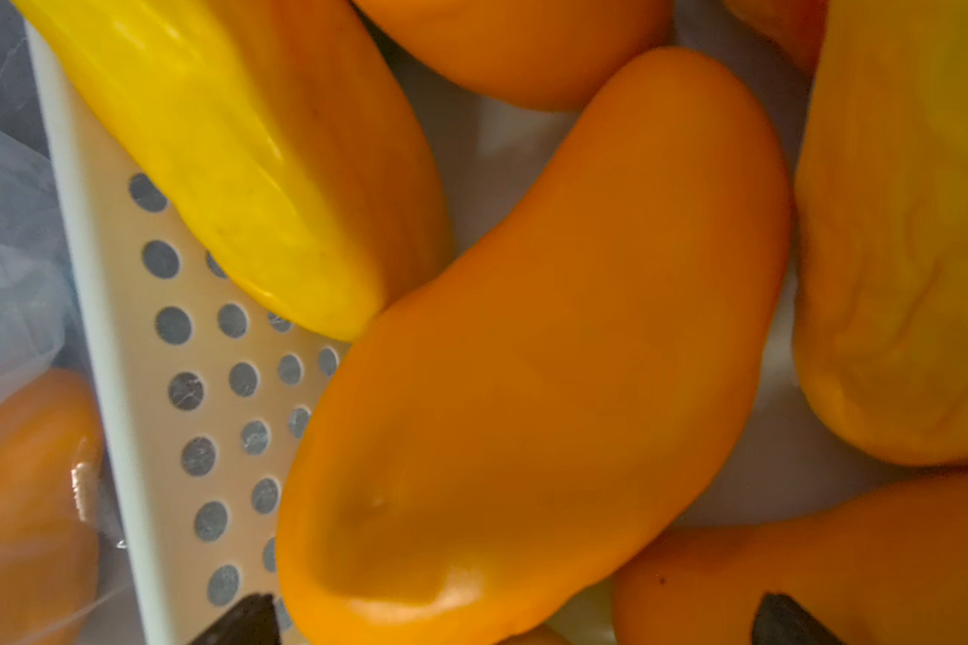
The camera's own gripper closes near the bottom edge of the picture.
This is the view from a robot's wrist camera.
the white perforated basket located at (x=211, y=378) L-R distance from jaws: 7.3 centimeters left
TCP lateral offset to the large orange mango located at (x=533, y=409): 0.4 centimeters right
gripper-frame vertical shift to the large orange mango located at (x=533, y=409): 3.5 centimeters up
approach-axis distance from the fingertips to the large orange mango located at (x=533, y=409): 1.8 centimeters
the white perforated basket located at (x=211, y=378) offset from the fingertips along pointing direction: 4.1 centimeters
